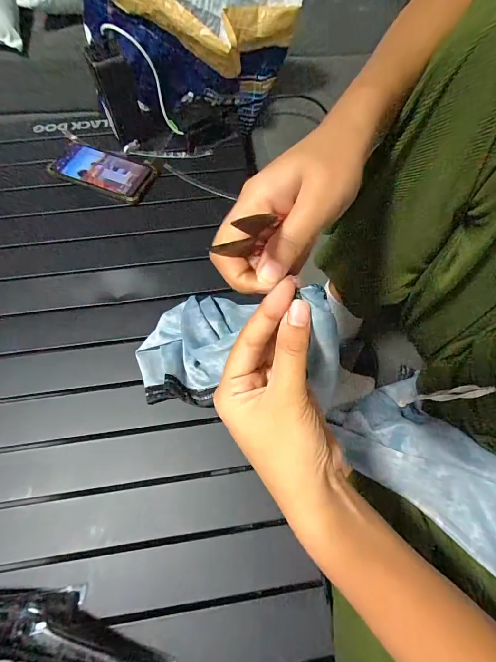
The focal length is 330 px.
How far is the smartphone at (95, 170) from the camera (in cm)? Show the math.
Edge pixels: (63, 155), (148, 187)
True size across the line of sight ≈ 15.1 cm
Size in pixels = sqrt((148 - 63)^2 + (187 - 155)^2) = 91 px
Distance = focal length * true size / size in pixels = 330 * 15.1 / 91 = 54.8 cm
